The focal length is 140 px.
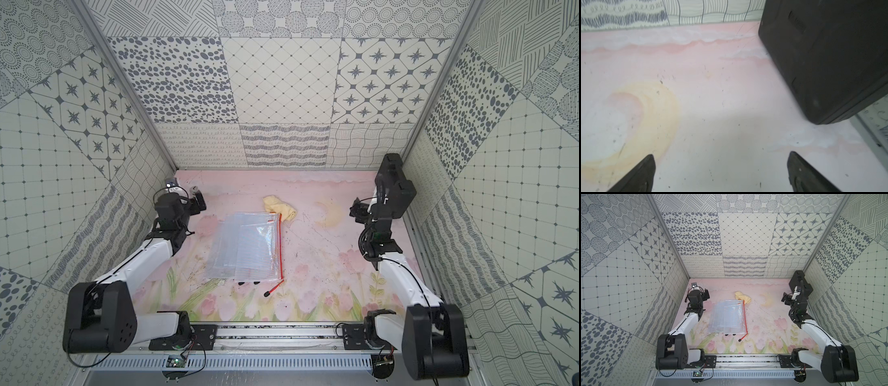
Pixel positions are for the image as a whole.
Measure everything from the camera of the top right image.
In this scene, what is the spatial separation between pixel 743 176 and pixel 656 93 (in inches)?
7.36

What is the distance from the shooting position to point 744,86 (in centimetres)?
25.6

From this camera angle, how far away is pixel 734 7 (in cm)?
38.1

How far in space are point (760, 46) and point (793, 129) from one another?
0.625 ft

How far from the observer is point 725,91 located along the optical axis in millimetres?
247

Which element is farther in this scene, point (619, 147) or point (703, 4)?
point (703, 4)

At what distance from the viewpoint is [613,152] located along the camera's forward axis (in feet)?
0.574

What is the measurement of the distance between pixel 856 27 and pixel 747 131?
0.162 metres

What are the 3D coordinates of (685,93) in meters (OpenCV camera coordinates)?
(-0.089, -0.005, 0.237)

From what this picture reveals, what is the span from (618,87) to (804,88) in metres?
0.318

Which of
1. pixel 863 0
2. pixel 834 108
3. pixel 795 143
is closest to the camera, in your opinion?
pixel 863 0

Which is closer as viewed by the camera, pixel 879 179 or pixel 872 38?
pixel 872 38

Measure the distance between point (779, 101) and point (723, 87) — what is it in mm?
100

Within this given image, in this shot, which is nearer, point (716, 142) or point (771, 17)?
point (716, 142)

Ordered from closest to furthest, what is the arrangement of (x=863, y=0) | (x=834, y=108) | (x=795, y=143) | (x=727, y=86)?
(x=863, y=0)
(x=834, y=108)
(x=795, y=143)
(x=727, y=86)

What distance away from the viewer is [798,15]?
0.197 metres

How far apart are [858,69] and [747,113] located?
13.8 centimetres

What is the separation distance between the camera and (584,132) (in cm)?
18.3

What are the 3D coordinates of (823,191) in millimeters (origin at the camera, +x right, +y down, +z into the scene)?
(40, 40, 71)

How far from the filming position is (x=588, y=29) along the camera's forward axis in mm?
329

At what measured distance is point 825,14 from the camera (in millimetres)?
159

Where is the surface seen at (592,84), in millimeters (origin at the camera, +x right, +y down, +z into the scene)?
(-267, -19, 226)

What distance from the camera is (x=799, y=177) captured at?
89 mm
